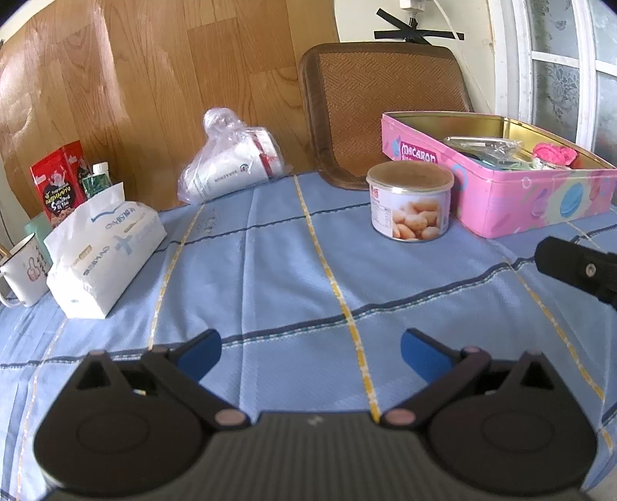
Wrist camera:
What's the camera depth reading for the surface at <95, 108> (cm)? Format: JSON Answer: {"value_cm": 35.7}
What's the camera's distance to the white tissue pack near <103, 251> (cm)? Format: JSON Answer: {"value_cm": 24.2}
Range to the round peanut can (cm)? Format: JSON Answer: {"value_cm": 23.4}
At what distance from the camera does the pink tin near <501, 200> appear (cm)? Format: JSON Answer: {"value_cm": 21.7}
